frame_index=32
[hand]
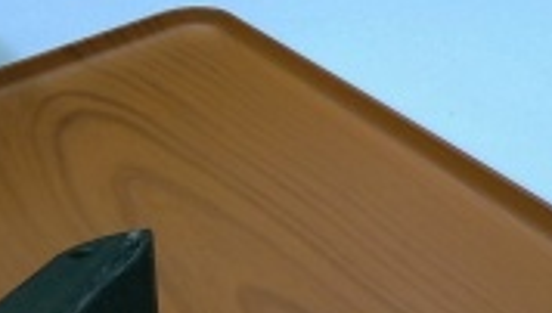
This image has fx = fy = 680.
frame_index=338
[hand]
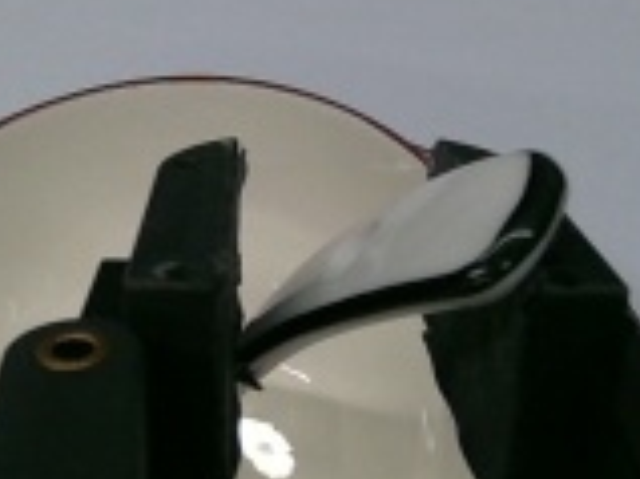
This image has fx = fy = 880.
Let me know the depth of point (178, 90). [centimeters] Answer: about 16.8 cm
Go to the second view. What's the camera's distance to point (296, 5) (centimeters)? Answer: about 29.5 cm
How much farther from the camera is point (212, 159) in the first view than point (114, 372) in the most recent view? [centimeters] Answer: 27.6 cm
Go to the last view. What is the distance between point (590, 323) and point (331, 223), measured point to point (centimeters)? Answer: about 9.4 cm
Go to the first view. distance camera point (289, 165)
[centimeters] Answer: about 33.1 cm
